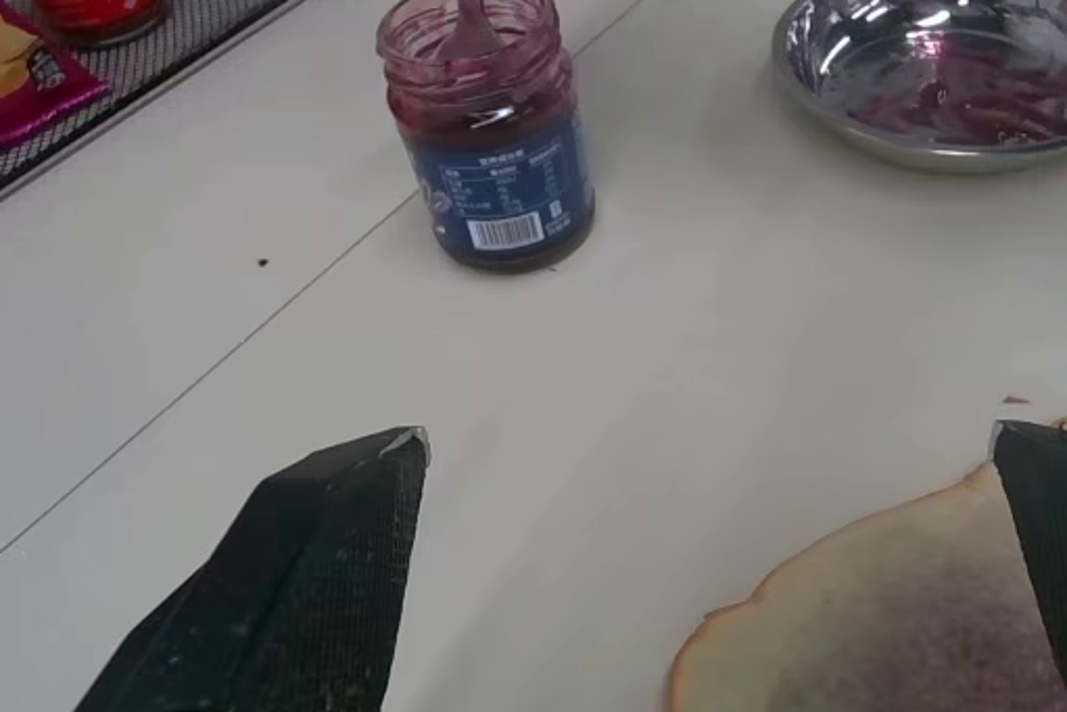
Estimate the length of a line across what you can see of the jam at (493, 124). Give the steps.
Real size ≈ 5.3 cm
Edge pixels: (403, 141), (577, 110)
Size in pixels = √((577 - 403)² + (141 - 110)²) = 177 px
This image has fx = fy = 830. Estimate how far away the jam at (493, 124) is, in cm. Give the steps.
Distance from the camera = focal length × real size / size in pixels = 830 × 5.3 / 177 = 24.9 cm
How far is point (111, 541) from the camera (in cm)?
23.0
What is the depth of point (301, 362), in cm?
26.6
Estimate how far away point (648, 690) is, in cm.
19.0
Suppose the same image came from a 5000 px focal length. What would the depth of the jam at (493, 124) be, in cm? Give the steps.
Distance from the camera = focal length × real size / size in pixels = 5000 × 5.3 / 177 = 149.7 cm
